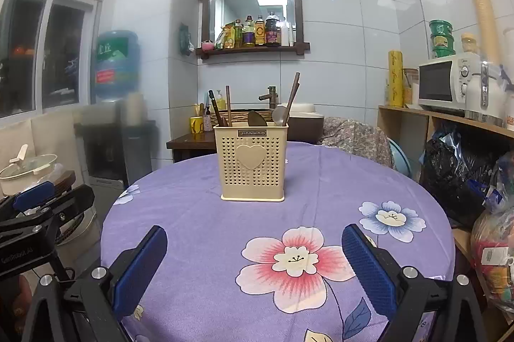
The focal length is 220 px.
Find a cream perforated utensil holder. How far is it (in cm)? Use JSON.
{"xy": [250, 154], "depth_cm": 41.5}
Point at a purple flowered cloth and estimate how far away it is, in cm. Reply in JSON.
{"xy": [254, 303], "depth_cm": 20.6}
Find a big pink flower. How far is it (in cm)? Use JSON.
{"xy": [290, 269], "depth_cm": 25.7}
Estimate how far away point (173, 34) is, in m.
1.061
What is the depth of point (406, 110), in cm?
91.2
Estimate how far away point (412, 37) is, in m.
0.954
